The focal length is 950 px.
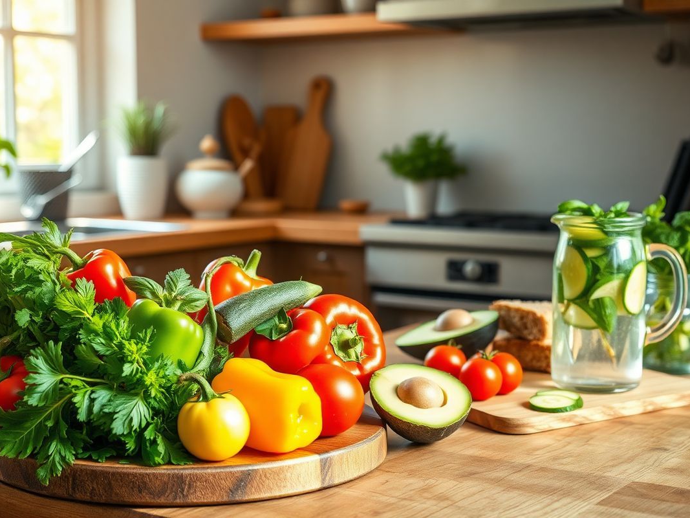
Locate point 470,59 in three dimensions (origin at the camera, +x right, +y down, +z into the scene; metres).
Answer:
(0.47, -0.75, 3.60)

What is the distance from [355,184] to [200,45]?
831 mm

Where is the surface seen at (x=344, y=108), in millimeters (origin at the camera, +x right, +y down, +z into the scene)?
(-3, -614, 3891)

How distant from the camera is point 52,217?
316 centimetres

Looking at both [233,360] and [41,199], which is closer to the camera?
[233,360]

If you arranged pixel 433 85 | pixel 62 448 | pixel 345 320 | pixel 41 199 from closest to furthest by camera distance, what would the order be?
pixel 62 448 → pixel 345 320 → pixel 41 199 → pixel 433 85

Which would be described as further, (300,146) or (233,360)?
(300,146)

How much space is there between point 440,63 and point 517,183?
55cm

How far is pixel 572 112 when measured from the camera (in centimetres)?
344

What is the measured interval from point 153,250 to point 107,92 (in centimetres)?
106

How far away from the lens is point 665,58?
322cm

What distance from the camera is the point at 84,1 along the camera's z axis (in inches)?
141

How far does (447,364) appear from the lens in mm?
1299

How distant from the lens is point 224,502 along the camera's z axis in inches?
35.2

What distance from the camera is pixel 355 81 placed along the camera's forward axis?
385 cm

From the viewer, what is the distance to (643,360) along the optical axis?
149 centimetres

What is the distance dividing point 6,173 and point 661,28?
2.20 metres

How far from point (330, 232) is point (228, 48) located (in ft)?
3.74

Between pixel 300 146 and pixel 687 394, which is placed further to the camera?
pixel 300 146

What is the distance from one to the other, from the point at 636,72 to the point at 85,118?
204 cm

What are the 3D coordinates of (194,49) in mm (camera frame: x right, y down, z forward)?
(-591, -821, 3730)

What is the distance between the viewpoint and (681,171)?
115 inches

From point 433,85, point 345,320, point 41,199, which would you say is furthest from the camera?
point 433,85
